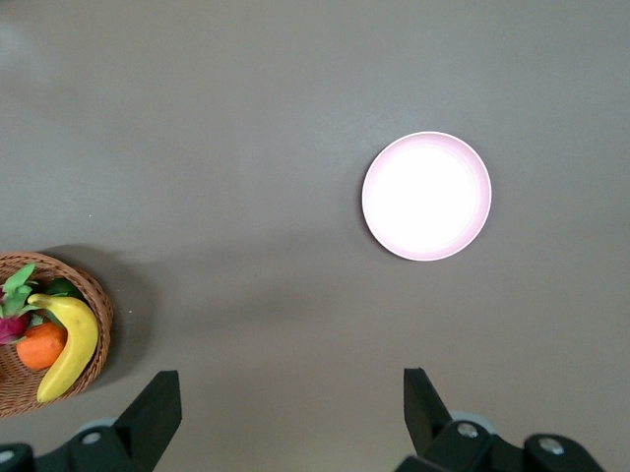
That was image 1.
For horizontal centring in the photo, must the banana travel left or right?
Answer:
right
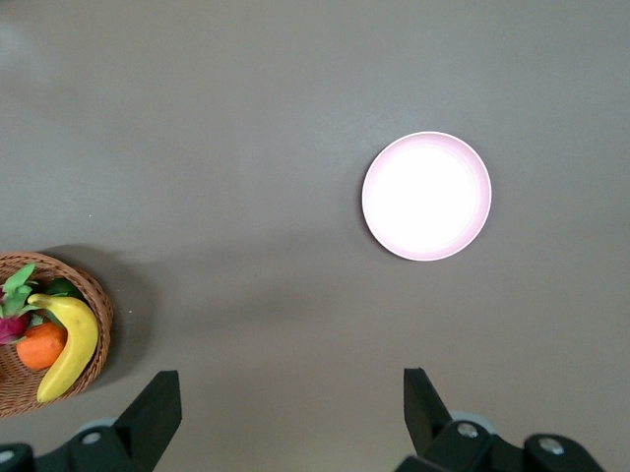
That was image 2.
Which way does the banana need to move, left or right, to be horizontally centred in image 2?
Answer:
right
